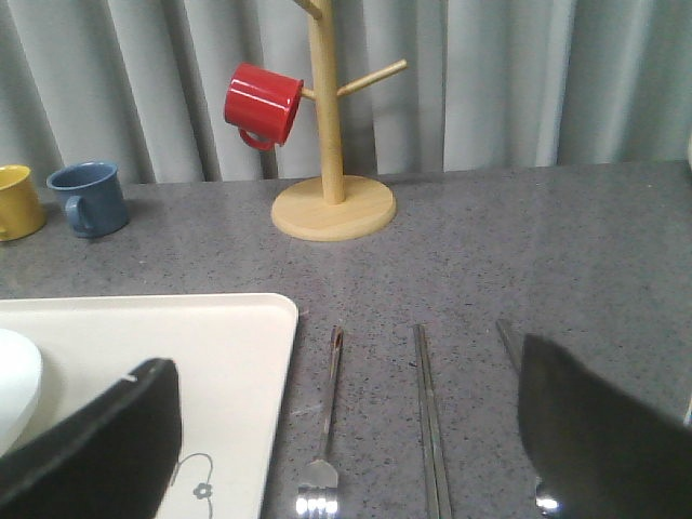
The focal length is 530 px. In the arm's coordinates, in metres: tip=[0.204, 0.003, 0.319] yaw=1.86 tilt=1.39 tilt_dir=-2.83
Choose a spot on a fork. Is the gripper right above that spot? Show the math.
Fork: pixel (318, 497)
Spot straight below the gripper: below the image
Offset right in the image ≈ -0.042 m
Offset up in the image ≈ 0.118 m
Image right, in the arm's axes = (cos(yaw), sin(yaw)) = (cos(1.86), sin(1.86)) = (-0.285, 0.958)
Image up, in the arm's axes = (-sin(yaw), cos(yaw)) = (-0.958, -0.285)
Move = offset right × image right + offset up × image up = -0.042 × (-0.285, 0.958) + 0.118 × (-0.958, -0.285) = (-0.101, -0.074) m
Target = tip + move = (0.204, 0.003) + (-0.101, -0.074) = (0.103, -0.071) m
Length of the move = √((-0.101)² + (-0.074)²) = 0.125 m
Lined up (within 0.02 m)? 0.125 ≥ 0.02, so no
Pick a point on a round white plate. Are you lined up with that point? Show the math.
Round white plate: pixel (20, 356)
Spot straight below the gripper: below the image
Offset right in the image ≈ -0.285 m
Offset up in the image ≈ 0.240 m
Image right, in the arm's axes = (cos(yaw), sin(yaw)) = (cos(1.86), sin(1.86)) = (-0.285, 0.958)
Image up, in the arm's axes = (-sin(yaw), cos(yaw)) = (-0.958, -0.285)
Move = offset right × image right + offset up × image up = -0.285 × (-0.285, 0.958) + 0.240 × (-0.958, -0.285) = (-0.149, -0.341) m
Target = tip + move = (0.204, 0.003) + (-0.149, -0.341) = (0.055, -0.338) m
Length of the move = √((-0.149)² + (-0.341)²) = 0.372 m
Lined up (within 0.02 m)? 0.372 ≥ 0.02, so no
